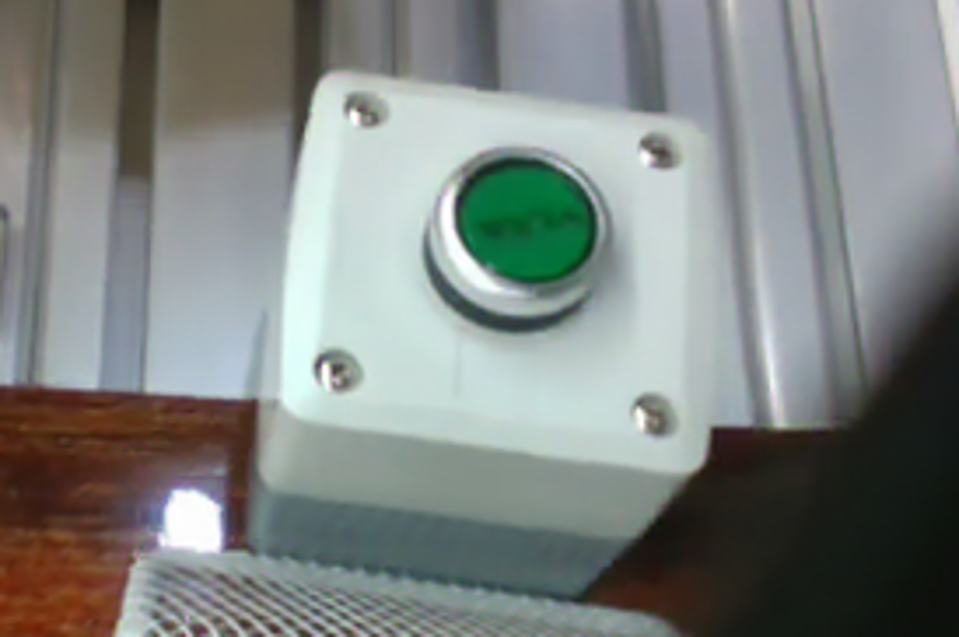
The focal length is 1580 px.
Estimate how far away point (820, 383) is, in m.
0.350
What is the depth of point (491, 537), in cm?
29.1
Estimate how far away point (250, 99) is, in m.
0.363
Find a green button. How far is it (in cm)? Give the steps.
Location: (526, 222)
Edge pixels: (478, 172), (575, 268)
Apparent span = √((575 - 478)² + (268 - 172)²) = 136 px
Actual span ≈ 2.2 cm
Depth = focal length × actual span / apparent span = 1580 × 2.2 / 136 = 25.6 cm
